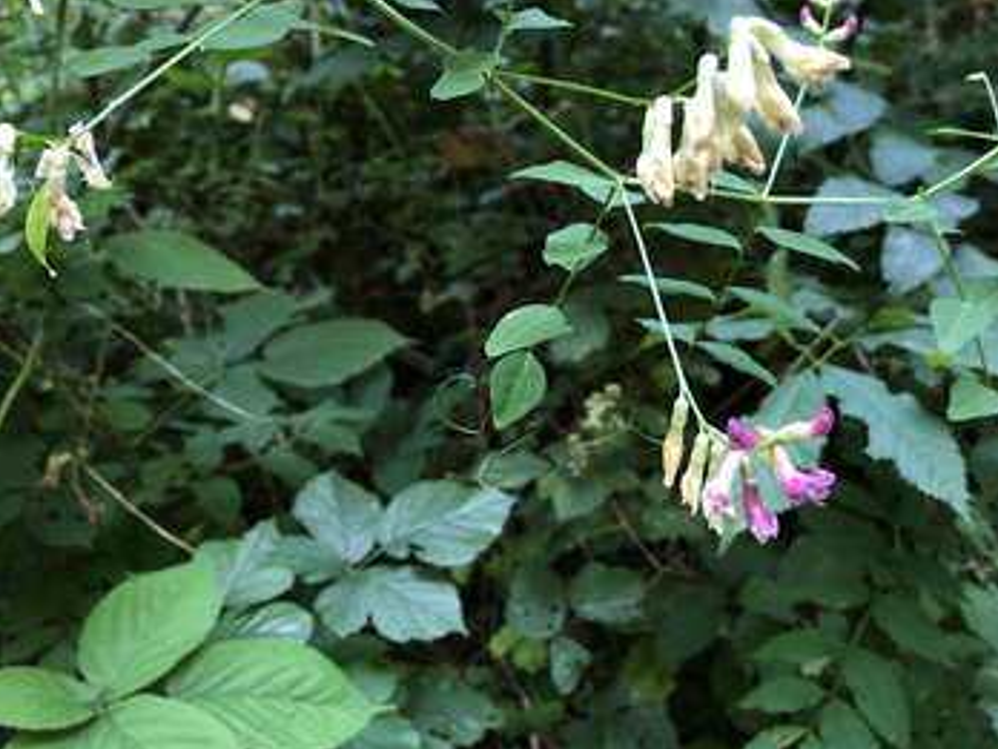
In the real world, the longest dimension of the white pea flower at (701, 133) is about 0.015 meters.
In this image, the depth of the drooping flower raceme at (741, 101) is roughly 0.195 meters.
